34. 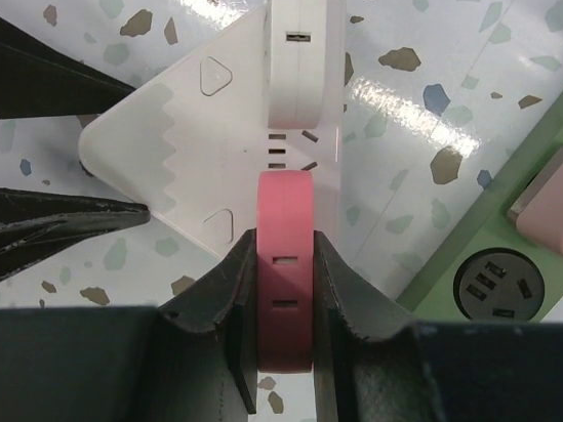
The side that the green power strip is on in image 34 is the right.
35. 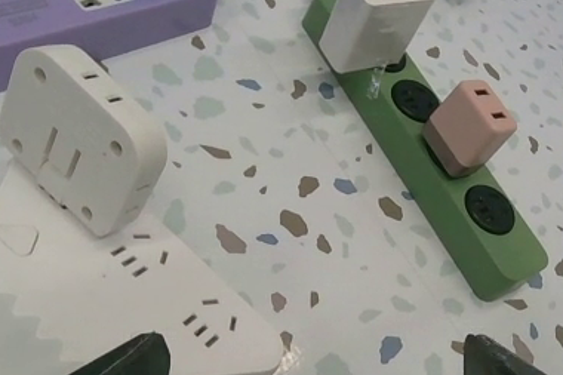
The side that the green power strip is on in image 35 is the right.
